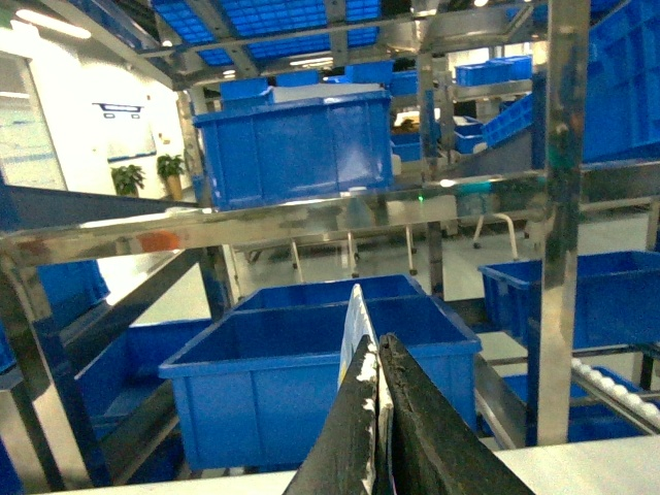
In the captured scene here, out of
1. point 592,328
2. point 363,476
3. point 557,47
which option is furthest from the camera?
point 592,328

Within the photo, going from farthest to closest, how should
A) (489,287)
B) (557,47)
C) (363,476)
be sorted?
1. (489,287)
2. (557,47)
3. (363,476)

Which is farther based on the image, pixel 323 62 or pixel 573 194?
pixel 323 62

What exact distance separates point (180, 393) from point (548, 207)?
554 mm

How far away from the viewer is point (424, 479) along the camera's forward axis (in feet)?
0.228

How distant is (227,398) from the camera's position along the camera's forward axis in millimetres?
613

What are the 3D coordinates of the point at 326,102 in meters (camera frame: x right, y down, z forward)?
(-0.027, -0.264, 0.713)

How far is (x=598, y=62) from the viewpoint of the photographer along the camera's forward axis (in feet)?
1.631

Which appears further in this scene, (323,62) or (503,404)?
(323,62)

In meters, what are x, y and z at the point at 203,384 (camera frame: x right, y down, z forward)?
(-0.204, 0.190, 0.612)

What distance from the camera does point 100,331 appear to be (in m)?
0.728

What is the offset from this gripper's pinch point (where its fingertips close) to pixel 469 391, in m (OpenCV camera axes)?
(0.177, 0.175, 0.504)

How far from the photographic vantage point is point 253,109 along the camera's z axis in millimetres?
709

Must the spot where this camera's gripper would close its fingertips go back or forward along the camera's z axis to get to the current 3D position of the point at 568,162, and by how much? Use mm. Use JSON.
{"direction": "forward", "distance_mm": 326}

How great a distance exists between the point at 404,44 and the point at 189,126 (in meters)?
0.585

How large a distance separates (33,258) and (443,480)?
0.565 metres

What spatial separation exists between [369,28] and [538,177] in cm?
65.4

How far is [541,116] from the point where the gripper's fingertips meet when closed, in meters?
0.408

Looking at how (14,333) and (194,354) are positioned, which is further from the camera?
(194,354)

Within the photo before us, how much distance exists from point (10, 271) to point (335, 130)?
510 mm

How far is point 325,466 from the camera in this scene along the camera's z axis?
0.203ft

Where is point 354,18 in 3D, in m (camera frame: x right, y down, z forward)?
(0.026, -0.514, 0.892)

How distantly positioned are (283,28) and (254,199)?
1.318 feet

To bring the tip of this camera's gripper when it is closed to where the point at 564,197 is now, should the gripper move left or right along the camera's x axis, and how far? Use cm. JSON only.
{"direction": "right", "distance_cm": 22.6}

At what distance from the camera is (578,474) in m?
0.490

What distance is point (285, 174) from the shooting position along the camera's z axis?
74.6cm

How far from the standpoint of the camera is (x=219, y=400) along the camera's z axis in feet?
2.016
